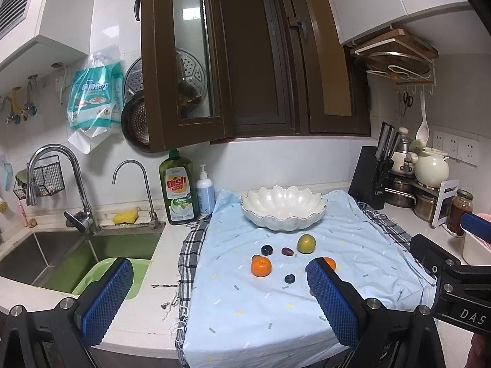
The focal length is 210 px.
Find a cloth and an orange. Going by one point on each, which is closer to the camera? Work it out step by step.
Cloth: at (250, 326), depth ≈ 30.6 cm
Orange: at (261, 266), depth ≈ 42.5 cm
Comparison: 30.6 < 42.5
Answer: cloth
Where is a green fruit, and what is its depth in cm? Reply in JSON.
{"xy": [307, 243], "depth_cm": 47.1}
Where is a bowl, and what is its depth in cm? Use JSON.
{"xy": [278, 209], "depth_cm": 73.3}
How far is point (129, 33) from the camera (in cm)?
56.4
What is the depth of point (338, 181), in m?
0.807
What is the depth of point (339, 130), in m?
0.795
